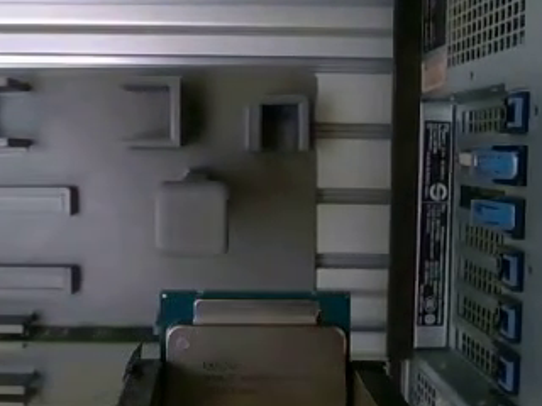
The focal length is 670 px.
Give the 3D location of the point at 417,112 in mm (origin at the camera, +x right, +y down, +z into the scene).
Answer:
(83, -52, 392)

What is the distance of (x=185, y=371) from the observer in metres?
0.158

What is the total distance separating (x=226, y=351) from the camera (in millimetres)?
159

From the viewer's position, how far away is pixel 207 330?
0.519ft

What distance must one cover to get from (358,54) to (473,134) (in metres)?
0.085

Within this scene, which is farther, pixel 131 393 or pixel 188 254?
pixel 188 254

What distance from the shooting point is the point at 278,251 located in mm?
406

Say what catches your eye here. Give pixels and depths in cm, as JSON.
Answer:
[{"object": "cpu", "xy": [254, 401], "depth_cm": 16.0}]

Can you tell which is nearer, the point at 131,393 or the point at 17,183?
the point at 131,393

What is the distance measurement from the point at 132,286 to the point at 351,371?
10.18 inches

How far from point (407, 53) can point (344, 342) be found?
10.42 inches

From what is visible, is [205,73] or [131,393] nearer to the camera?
[131,393]

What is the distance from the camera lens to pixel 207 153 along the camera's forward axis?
1.300 feet

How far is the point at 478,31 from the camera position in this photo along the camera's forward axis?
0.308m

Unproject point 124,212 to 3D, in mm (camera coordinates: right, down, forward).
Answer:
(-88, 6, 395)

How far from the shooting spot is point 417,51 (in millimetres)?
387

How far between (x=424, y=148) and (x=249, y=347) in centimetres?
25.9

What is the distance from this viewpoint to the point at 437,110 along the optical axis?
0.390 m
